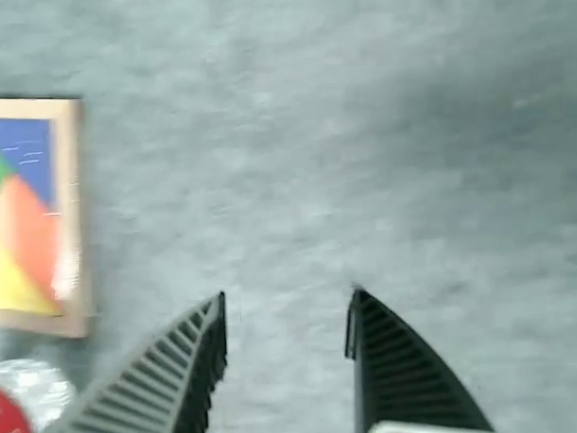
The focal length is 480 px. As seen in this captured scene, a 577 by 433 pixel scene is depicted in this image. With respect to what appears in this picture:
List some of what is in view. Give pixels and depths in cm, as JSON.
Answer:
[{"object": "square wooden tray", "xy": [72, 220], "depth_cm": 22.9}]

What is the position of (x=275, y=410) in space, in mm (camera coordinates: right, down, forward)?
(-6, 94, 235)

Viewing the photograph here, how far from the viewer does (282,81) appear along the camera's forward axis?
20.3 cm

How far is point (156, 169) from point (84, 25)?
7.2 cm

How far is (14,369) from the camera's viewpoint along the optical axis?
0.734 feet

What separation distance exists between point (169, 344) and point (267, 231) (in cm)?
12.0

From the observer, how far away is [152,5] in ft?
0.676

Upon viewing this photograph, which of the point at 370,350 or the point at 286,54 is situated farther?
the point at 286,54

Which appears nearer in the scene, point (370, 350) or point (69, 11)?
point (370, 350)

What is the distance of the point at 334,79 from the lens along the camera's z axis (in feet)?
0.653

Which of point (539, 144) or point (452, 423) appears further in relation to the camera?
point (539, 144)

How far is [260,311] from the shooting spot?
0.222 m

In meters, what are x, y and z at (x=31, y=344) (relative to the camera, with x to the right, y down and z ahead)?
(-0.137, 0.068, 0.253)

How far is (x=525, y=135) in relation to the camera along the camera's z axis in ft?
0.646

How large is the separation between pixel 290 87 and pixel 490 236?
10.4cm

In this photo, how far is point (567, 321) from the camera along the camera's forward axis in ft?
0.691

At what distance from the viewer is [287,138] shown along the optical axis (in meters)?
0.208

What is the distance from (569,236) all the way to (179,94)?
0.175 metres
